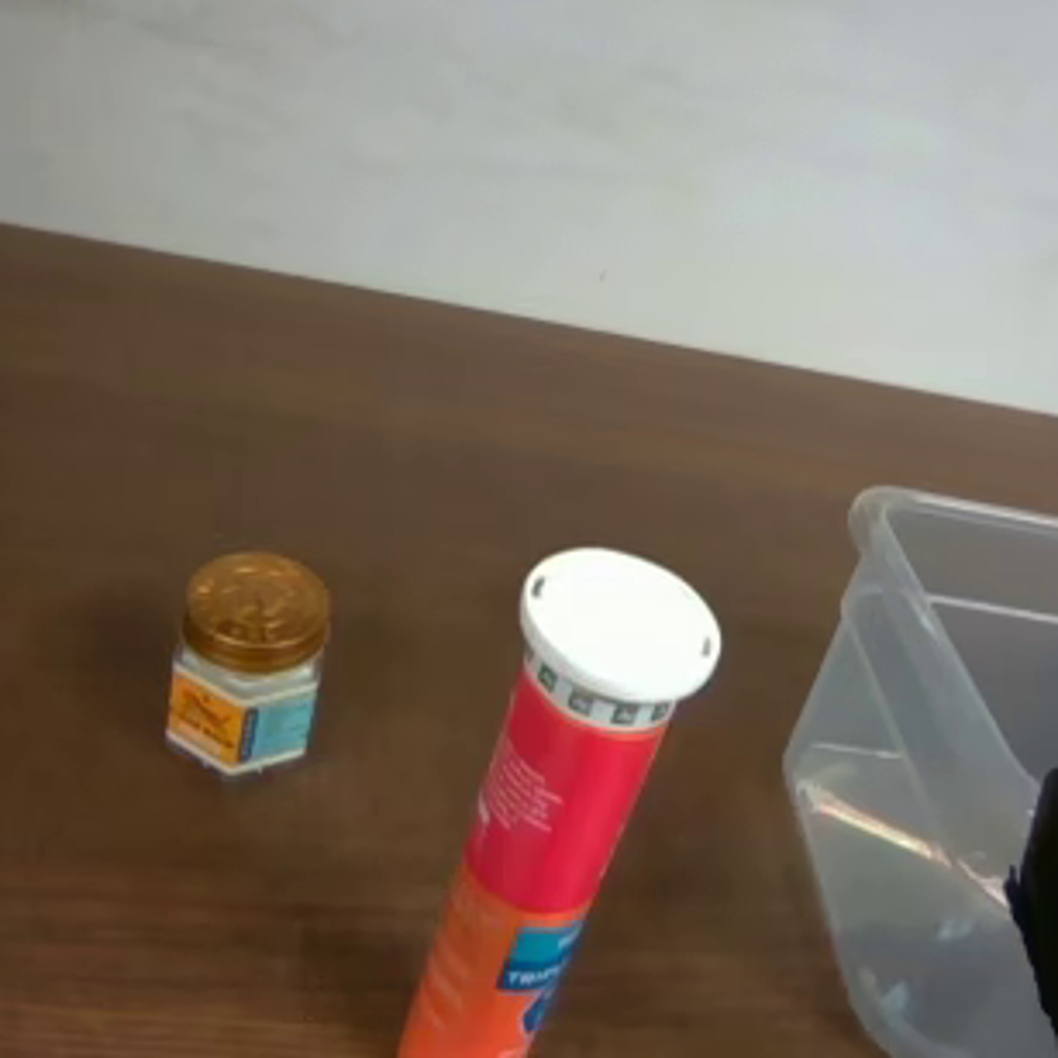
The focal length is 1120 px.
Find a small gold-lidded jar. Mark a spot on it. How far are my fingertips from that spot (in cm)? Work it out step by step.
Where the fingertips would meet: at (480, 836), depth: about 9.5 cm
Small gold-lidded jar: at (242, 666), depth: about 29.3 cm
Ahead = object depth - fingertip depth = 29.3 - 9.5 = 19.8 cm
Right of the fingertips: about -6.4 cm
Down from the fingertips: about 2.6 cm
Distance = sqrt(ahead^2 + right^2 + down^2) = sqrt(19.8^2 + (-6.4)^2 + 2.6^2) = 21.0 cm
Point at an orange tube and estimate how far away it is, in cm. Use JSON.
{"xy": [560, 821], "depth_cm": 18.4}
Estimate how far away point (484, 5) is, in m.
0.557
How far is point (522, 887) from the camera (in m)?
0.194
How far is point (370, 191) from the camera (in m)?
0.602
